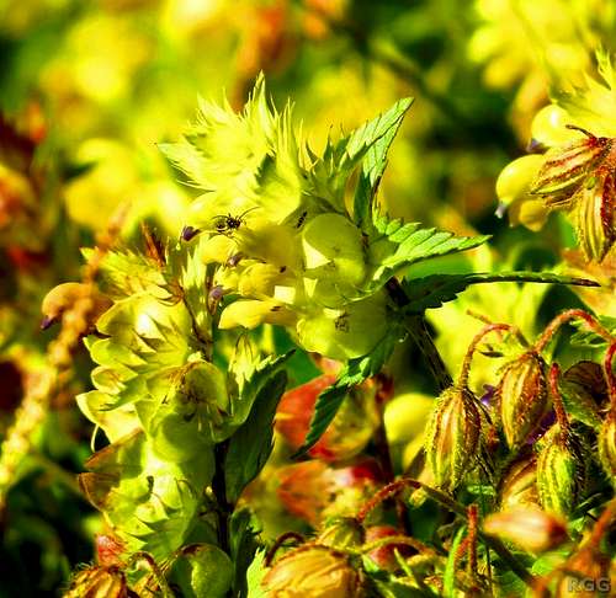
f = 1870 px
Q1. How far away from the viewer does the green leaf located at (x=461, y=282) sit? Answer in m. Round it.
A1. 0.27m

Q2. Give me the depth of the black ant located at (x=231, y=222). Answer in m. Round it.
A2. 0.27m

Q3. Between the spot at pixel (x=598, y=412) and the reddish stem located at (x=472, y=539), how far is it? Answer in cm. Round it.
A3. 3cm

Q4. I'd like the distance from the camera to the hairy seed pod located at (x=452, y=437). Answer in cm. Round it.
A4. 26cm

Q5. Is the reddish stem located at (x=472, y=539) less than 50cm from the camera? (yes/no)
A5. yes

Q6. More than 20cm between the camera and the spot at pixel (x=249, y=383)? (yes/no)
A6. yes

